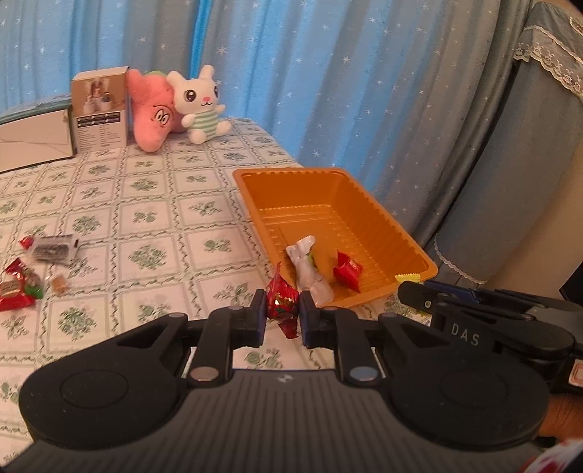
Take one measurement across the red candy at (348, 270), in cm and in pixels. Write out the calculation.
Actual span: about 3.4 cm
Edges: (341, 282), (355, 261)
Span in pixels = sqrt((355 - 341)^2 + (282 - 261)^2) = 25 px
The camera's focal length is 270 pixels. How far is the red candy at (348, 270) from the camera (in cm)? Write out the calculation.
Depth = focal length * actual span / span in pixels = 270 * 3.4 / 25 = 36.7 cm
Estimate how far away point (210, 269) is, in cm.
34.3
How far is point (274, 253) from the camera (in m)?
0.300
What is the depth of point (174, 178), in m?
0.475
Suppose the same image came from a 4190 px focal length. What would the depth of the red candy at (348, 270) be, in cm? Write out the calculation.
Depth = focal length * actual span / span in pixels = 4190 * 3.4 / 25 = 569.8 cm
